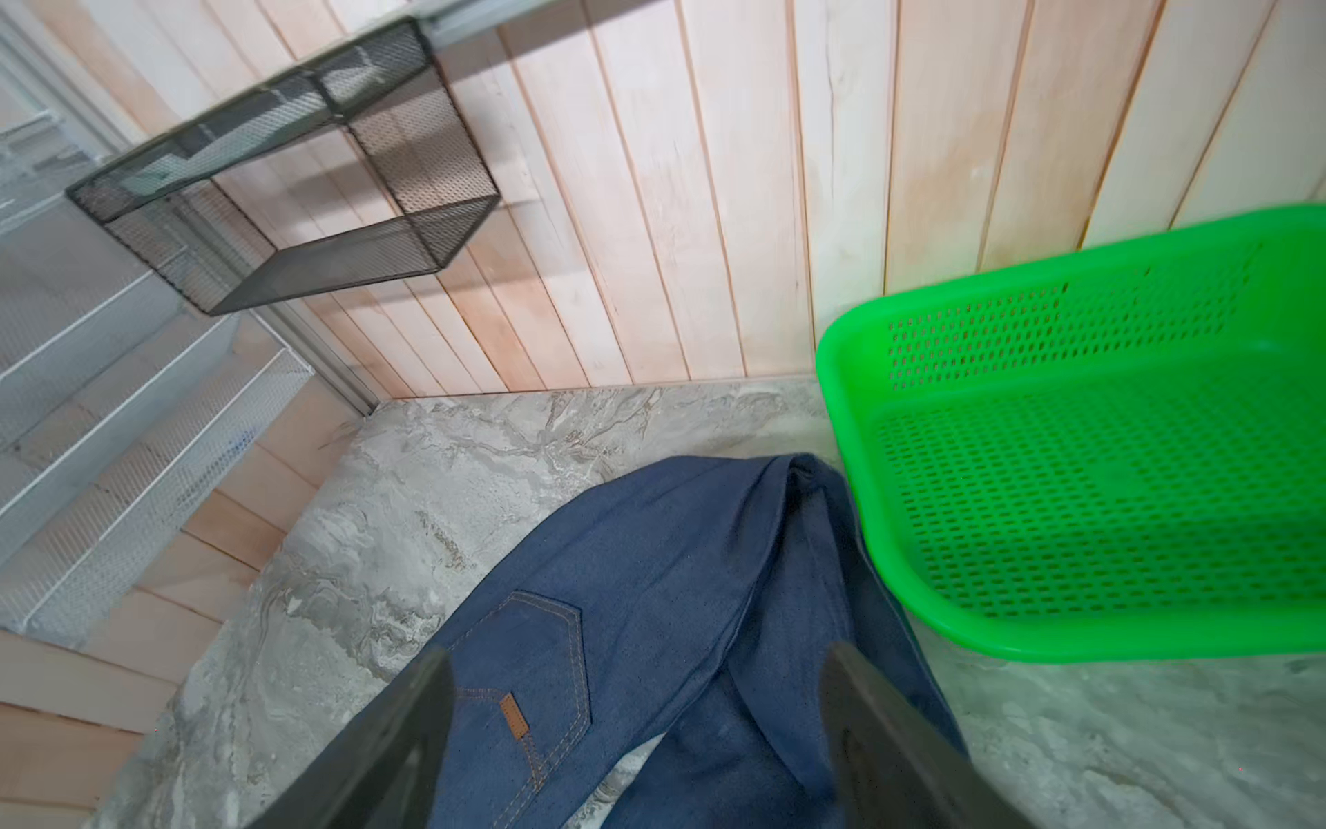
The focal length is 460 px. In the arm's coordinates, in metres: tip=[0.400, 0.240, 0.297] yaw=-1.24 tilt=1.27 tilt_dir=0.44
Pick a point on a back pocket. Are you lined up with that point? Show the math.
Back pocket: at (518, 658)
Going straight down, the gripper lands at: (789, 822)
Offset right in the picture ≈ -0.175 m
Offset up in the picture ≈ 0.094 m
Picture right, in the arm's axes = (cos(yaw), sin(yaw)) = (cos(-1.24), sin(-1.24)) = (0.325, -0.946)
Picture up, in the arm's axes = (-sin(yaw), cos(yaw)) = (0.946, 0.325)
Move = offset right · picture right + offset up · picture up = -0.175 · (0.325, -0.946) + 0.094 · (0.946, 0.325) = (0.032, 0.196) m
Goal = tip + move = (0.400, 0.240) + (0.032, 0.196) = (0.432, 0.436) m
Length of the move = √(0.032² + 0.196²) = 0.199 m
Lined up (within 0.02 m)? 0.199 ≥ 0.02, so no
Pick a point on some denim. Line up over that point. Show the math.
Denim: at (665, 611)
Going straight down, the gripper lands at: (789, 822)
Offset right in the picture ≈ -0.055 m
Offset up in the picture ≈ 0.107 m
Picture right, in the arm's axes = (cos(yaw), sin(yaw)) = (cos(-1.24), sin(-1.24)) = (0.325, -0.946)
Picture up, in the arm's axes = (-sin(yaw), cos(yaw)) = (0.946, 0.325)
Move = offset right · picture right + offset up · picture up = -0.055 · (0.325, -0.946) + 0.107 · (0.946, 0.325) = (0.083, 0.087) m
Goal = tip + move = (0.400, 0.240) + (0.083, 0.087) = (0.483, 0.327) m
Length of the move = √(0.083² + 0.087²) = 0.120 m
Lined up already (within 0.02 m)? 0.120 ≥ 0.02, so no
